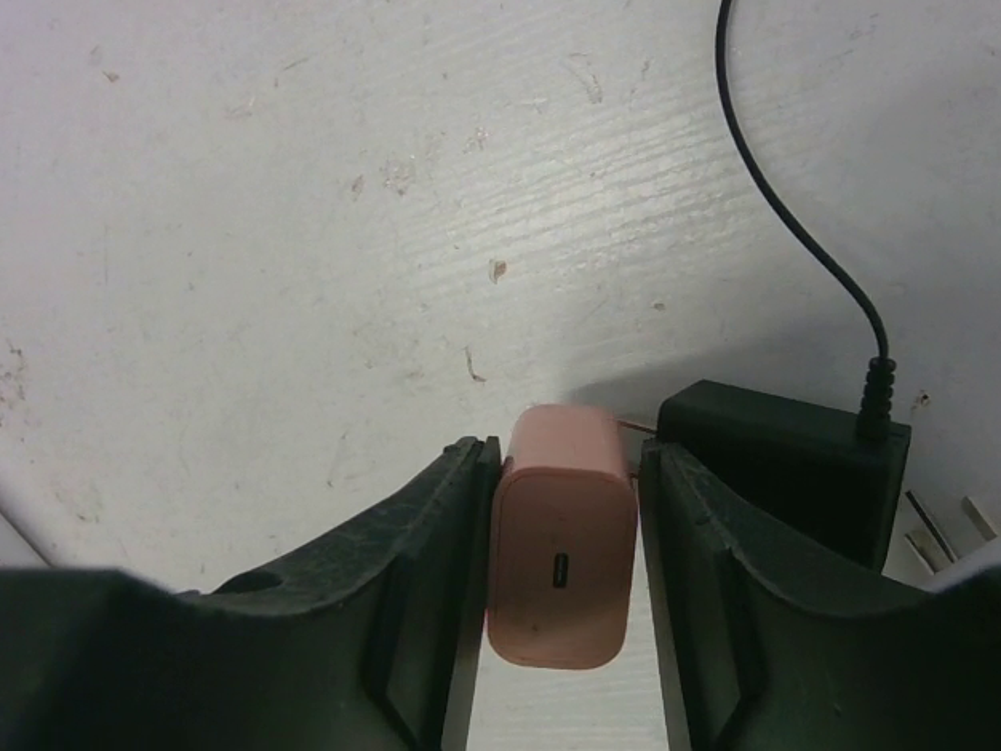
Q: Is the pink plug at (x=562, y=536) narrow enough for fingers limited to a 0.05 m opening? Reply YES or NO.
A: YES.
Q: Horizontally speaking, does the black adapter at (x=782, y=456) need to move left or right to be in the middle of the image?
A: left
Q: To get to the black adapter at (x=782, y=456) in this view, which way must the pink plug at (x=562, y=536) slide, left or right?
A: right
